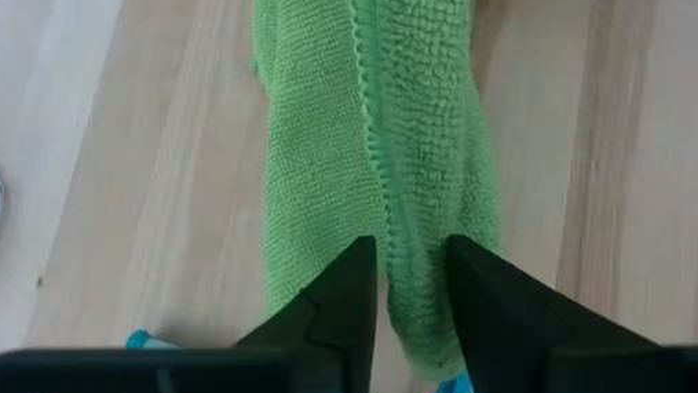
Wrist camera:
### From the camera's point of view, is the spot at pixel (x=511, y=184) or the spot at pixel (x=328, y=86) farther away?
the spot at pixel (x=511, y=184)

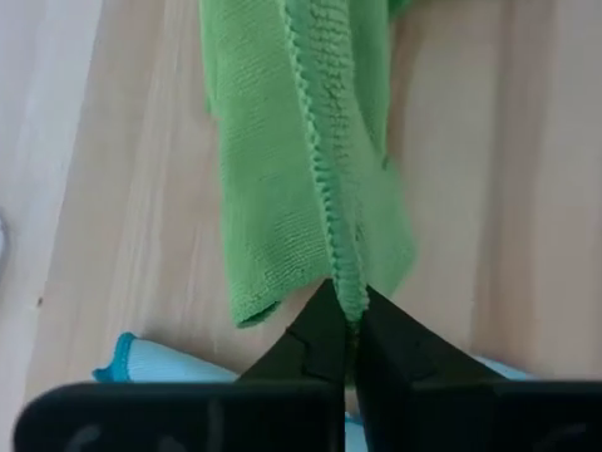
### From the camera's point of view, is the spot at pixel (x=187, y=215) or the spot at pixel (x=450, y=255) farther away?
the spot at pixel (x=187, y=215)

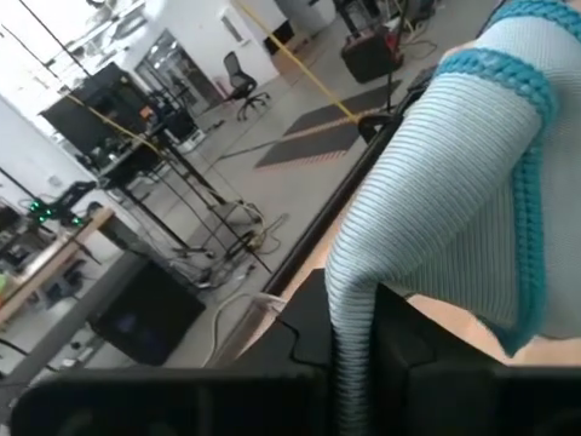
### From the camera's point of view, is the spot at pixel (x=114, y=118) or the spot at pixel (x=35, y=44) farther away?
the spot at pixel (x=35, y=44)

